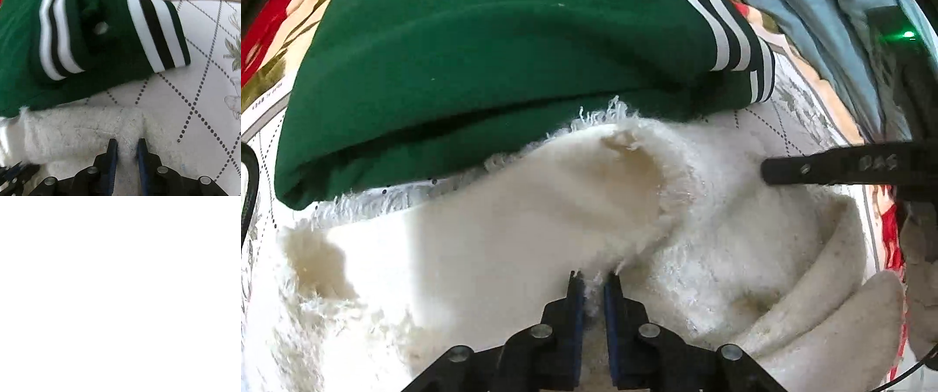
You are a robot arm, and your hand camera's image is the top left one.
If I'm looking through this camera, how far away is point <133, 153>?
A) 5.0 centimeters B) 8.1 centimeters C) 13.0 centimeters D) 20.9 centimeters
C
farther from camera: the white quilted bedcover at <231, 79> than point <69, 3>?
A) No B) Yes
B
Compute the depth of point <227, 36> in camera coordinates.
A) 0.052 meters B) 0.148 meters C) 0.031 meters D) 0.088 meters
B
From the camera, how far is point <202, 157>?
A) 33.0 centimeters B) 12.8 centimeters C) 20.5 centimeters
B
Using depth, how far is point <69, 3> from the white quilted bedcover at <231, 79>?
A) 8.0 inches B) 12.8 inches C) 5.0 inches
A
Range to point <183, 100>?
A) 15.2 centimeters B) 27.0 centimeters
A
